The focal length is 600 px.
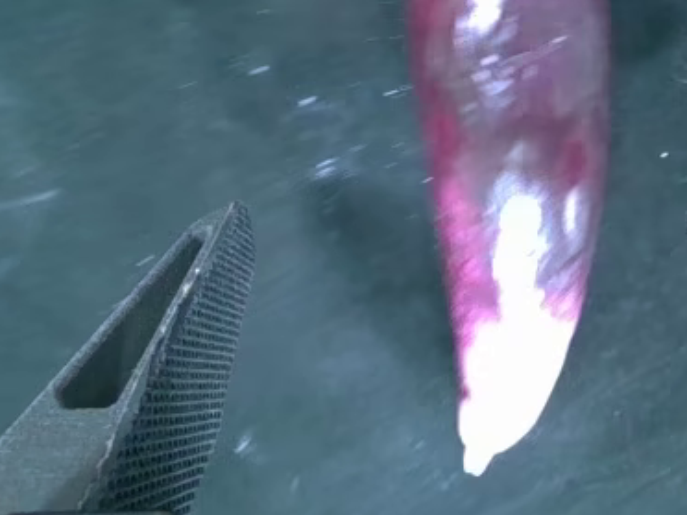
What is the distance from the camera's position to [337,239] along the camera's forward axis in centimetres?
16.6

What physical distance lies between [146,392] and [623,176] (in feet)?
0.45

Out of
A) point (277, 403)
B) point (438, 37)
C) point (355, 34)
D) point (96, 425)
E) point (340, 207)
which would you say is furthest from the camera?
point (277, 403)

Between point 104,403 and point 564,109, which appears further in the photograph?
point 564,109

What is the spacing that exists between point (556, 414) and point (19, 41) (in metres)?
0.19

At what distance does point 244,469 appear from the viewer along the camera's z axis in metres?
0.20

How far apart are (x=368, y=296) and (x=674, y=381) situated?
0.11 meters

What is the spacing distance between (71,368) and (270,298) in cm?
8.8

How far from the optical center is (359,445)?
20.1cm

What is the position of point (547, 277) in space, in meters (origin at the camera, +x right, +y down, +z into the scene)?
(0.049, 0.005, 0.137)

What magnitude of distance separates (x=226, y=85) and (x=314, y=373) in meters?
0.09

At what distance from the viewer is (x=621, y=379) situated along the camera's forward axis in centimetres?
19.4

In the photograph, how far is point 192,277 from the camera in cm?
9.8

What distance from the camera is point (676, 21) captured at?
141 millimetres

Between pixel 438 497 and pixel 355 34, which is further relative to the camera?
pixel 438 497

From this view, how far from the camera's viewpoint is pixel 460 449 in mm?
204

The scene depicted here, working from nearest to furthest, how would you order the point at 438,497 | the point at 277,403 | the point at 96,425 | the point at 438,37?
the point at 96,425
the point at 438,37
the point at 277,403
the point at 438,497

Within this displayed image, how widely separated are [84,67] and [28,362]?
86 mm

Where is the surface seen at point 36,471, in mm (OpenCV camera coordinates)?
(-35, 24, 74)

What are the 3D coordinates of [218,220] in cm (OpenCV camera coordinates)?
(-2.2, -0.7, 11.1)

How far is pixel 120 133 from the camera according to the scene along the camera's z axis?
0.495 feet

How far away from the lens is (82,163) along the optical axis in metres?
0.15

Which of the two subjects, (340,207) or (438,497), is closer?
(340,207)
